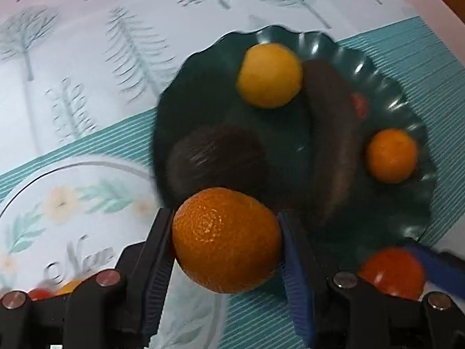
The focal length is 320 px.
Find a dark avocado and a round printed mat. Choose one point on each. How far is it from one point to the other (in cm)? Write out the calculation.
Dark avocado: at (219, 157), depth ≈ 19.5 cm
Round printed mat: at (78, 202), depth ≈ 23.0 cm
Gap in the image plane ≈ 11.7 cm
Depth gap = 23.0 − 19.5 = 3.5 cm
Distance = √(gap in the image plane² + depth gap²) = √(11.7² + 3.5²) = 12.2 cm
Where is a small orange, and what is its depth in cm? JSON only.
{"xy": [392, 149], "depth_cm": 22.9}
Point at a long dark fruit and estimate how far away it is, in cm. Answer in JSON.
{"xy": [334, 144], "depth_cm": 22.0}
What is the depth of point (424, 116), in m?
0.295
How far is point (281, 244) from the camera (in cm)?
10.6
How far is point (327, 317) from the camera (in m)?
0.069
